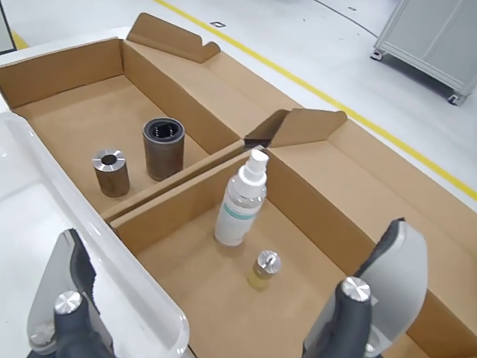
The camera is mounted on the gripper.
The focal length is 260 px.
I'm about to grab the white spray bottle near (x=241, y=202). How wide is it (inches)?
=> 1.6 in
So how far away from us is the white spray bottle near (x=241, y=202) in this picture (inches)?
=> 9.9 in
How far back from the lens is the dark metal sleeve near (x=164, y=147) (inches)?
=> 12.4 in
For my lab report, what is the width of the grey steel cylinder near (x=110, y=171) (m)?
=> 0.037 m
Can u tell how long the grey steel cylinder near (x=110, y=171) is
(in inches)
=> 2.4 in
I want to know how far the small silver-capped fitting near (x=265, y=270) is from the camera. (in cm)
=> 26.9 cm
